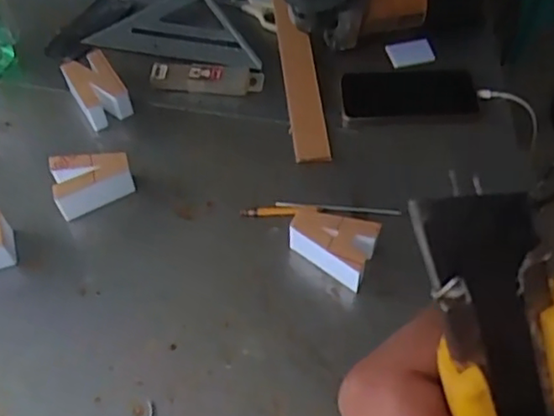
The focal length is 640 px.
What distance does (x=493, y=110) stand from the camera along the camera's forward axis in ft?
2.599

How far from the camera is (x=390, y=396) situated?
0.418 ft

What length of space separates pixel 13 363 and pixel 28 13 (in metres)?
0.543

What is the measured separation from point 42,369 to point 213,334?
168mm

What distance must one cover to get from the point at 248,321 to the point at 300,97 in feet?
0.976

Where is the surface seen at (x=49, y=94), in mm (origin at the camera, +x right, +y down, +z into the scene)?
(-302, -150, 841)

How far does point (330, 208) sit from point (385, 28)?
279 mm

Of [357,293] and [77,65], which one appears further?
[77,65]

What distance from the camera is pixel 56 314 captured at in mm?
646

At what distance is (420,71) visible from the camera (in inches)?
32.81

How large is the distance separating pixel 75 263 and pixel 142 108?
0.753ft

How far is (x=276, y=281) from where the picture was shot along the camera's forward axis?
662mm

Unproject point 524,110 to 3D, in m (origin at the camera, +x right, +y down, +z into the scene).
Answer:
(0.308, -0.121, 0.811)

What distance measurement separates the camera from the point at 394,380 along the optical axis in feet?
0.421

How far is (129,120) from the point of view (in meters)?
0.803

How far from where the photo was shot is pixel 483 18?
925mm

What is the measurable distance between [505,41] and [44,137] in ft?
2.247

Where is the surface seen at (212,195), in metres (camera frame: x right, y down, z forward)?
(-0.073, -0.014, 0.722)

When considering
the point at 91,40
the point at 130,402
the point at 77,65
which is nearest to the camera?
the point at 130,402

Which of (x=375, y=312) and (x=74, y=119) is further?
(x=74, y=119)

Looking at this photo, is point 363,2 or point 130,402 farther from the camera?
point 363,2

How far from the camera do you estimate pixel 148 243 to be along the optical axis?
694 mm

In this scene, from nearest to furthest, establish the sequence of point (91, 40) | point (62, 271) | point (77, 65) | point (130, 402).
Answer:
point (130, 402) → point (62, 271) → point (77, 65) → point (91, 40)
